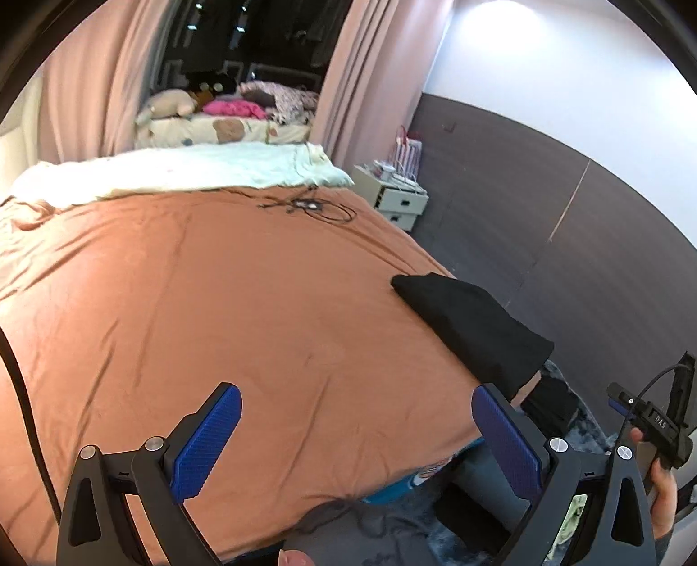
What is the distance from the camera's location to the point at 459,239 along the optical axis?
1.881 metres

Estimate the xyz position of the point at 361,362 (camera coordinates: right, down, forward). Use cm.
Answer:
(2.3, 14.4, 48.7)

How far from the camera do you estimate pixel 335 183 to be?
1274mm

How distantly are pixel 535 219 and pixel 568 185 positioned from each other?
0.316 meters

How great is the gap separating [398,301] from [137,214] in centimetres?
85.0

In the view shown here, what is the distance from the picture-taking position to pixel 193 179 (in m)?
0.921

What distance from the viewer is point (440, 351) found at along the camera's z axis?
0.561 m

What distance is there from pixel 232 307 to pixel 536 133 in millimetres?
1832

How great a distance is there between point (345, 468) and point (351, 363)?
0.636 ft

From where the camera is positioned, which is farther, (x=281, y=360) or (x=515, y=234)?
(x=515, y=234)

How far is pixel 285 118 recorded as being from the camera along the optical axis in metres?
1.686

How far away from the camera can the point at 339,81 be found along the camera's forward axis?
155.1 cm

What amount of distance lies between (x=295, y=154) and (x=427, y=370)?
4.260ft

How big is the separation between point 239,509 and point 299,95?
2292mm

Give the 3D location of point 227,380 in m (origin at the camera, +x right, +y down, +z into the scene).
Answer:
(-0.187, 0.147, 0.379)

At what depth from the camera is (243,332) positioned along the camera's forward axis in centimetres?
46.8

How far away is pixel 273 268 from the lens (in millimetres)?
650

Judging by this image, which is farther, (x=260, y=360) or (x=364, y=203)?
(x=364, y=203)

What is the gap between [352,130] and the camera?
187.6cm

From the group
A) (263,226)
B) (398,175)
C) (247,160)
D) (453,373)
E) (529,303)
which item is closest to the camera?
(453,373)

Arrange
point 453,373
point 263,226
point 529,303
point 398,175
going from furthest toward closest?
1. point 398,175
2. point 529,303
3. point 263,226
4. point 453,373

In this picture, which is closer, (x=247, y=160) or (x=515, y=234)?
(x=247, y=160)

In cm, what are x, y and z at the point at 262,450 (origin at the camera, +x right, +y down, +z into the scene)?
(-11.7, 22.1, 30.8)
